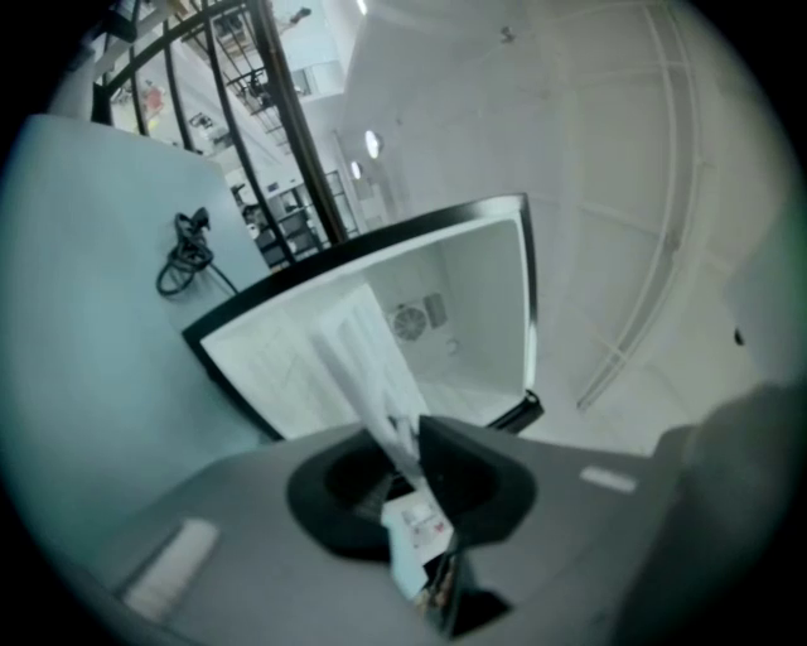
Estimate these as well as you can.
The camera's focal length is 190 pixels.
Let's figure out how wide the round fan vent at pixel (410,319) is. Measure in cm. about 8.0 cm
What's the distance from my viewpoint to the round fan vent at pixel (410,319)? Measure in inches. about 17.2 in
